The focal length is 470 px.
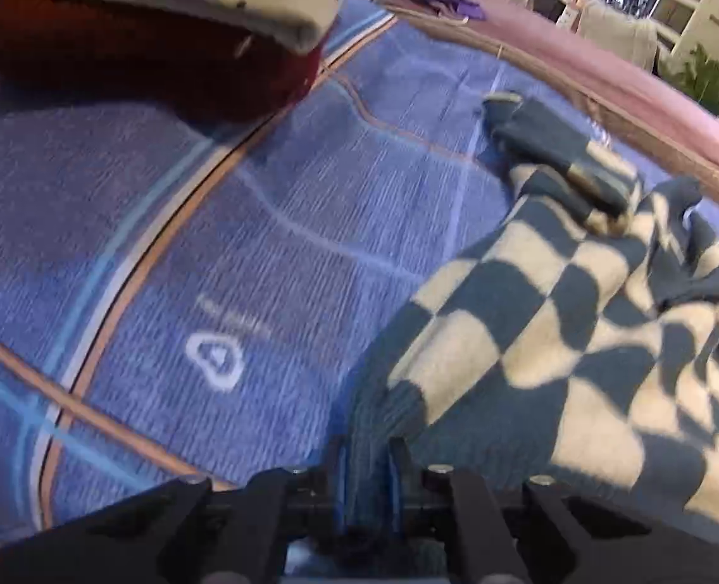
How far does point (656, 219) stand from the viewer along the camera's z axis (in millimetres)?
356

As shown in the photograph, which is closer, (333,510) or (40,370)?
(333,510)

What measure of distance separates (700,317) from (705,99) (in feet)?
6.81

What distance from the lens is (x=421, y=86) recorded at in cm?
44.1

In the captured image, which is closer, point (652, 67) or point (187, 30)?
point (187, 30)

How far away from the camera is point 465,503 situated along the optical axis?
0.263 feet

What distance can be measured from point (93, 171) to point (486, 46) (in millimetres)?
858

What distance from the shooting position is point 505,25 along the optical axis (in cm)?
86.3

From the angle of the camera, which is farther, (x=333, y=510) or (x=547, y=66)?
(x=547, y=66)

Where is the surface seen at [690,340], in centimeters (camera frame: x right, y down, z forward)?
(22.9, 2.8, 26.6)

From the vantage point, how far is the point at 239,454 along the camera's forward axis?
16.8 cm

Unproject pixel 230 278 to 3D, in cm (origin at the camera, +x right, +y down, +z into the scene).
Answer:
(-6.1, -0.7, 22.0)

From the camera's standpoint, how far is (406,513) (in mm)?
88

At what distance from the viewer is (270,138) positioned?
10.86 inches

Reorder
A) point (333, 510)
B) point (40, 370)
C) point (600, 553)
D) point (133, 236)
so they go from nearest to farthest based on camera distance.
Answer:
point (600, 553), point (333, 510), point (40, 370), point (133, 236)

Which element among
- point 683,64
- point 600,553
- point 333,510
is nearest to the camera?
point 600,553

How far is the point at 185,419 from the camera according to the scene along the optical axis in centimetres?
16.6

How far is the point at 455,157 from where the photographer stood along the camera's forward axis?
37.6cm

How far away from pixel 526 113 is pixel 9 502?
0.45 meters

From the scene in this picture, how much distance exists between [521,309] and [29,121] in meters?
0.28

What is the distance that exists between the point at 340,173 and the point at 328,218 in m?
0.05

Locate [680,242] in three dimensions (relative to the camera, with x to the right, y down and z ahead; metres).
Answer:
(0.303, -0.054, 0.369)

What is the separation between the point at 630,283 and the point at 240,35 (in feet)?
0.97
